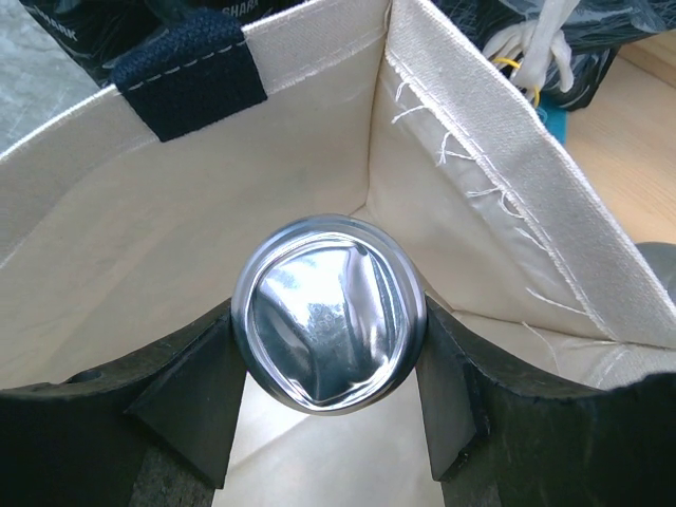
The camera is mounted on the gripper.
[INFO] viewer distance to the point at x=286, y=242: 0.117 m
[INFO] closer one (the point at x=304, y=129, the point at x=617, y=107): The point at x=304, y=129
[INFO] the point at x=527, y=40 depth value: 0.224 m
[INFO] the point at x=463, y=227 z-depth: 0.186 m
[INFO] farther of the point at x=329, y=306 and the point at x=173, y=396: The point at x=329, y=306
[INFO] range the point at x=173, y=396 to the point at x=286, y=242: 0.051 m
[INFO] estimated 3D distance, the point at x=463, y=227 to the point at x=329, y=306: 0.096 m
